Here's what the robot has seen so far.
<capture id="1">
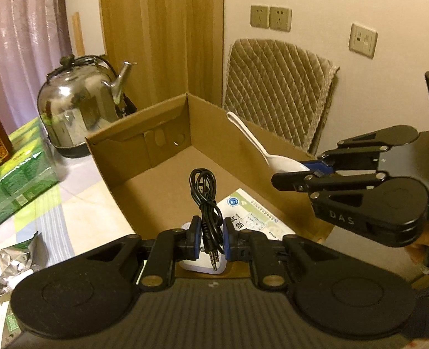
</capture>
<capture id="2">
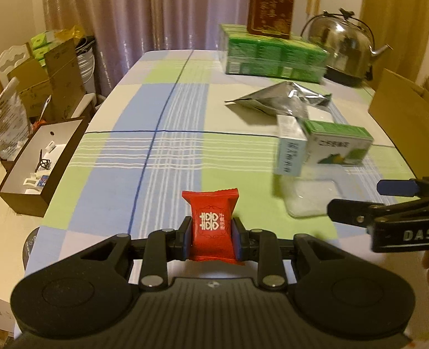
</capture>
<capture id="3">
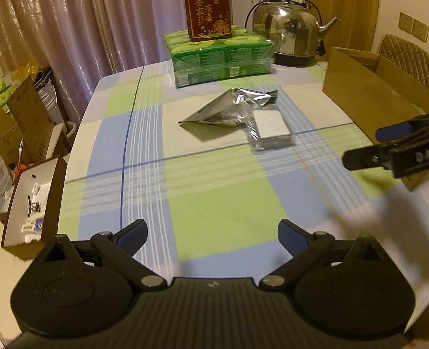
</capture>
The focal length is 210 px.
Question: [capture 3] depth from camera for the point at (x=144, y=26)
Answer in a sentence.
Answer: I'd say 1.065 m.

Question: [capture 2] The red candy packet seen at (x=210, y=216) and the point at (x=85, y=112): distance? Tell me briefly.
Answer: About 1.205 m.

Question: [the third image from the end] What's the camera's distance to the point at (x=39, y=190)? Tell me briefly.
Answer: Looks like 0.339 m.

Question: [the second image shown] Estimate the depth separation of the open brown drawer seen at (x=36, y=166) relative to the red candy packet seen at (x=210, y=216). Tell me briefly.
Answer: Looks like 0.404 m.

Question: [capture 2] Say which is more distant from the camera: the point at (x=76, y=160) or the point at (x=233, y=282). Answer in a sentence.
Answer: The point at (x=76, y=160) lies farther out.

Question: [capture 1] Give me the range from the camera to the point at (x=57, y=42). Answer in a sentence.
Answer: I'd say 0.781 m.

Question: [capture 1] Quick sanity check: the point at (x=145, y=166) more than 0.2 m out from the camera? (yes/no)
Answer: Yes.

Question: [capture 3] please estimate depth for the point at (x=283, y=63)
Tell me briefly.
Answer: Maybe 0.542 m.

